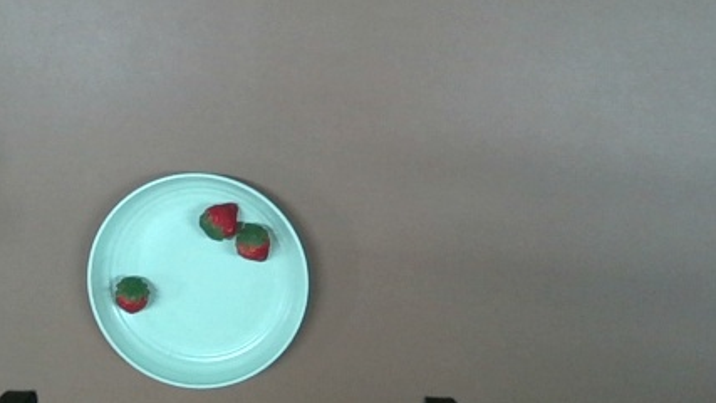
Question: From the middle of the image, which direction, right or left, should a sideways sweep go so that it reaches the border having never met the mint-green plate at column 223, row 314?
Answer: Right

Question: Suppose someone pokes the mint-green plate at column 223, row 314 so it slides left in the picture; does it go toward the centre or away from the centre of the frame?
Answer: Away from the centre

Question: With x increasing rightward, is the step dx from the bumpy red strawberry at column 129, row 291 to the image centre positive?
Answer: Yes

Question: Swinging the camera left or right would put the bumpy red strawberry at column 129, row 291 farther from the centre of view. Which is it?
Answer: Right

